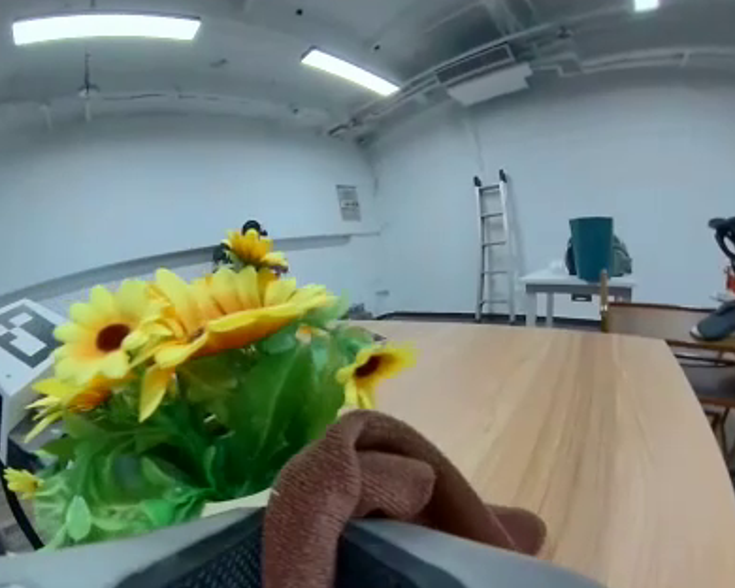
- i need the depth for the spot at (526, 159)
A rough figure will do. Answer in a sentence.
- I'd say 3.6 m.
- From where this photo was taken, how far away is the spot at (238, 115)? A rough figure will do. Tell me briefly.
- Roughly 3.2 m from the viewpoint.
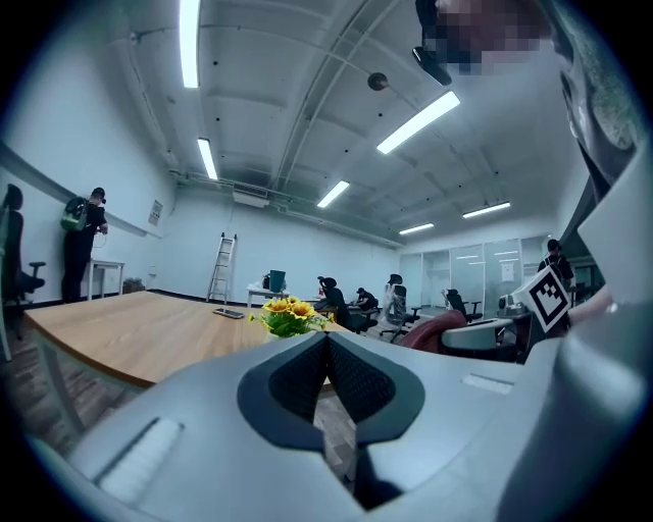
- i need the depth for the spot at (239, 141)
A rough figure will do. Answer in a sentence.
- I'd say 2.5 m.
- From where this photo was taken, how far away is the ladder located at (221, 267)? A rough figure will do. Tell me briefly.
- Roughly 3.8 m from the viewpoint.
